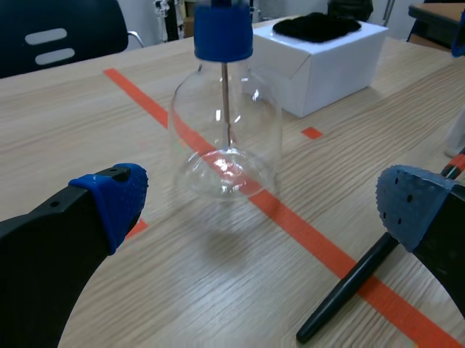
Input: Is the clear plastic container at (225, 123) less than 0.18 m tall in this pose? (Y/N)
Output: Y
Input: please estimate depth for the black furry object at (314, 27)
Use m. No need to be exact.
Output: Somewhere near 0.34 m.
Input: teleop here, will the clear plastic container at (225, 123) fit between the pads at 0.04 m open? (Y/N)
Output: N
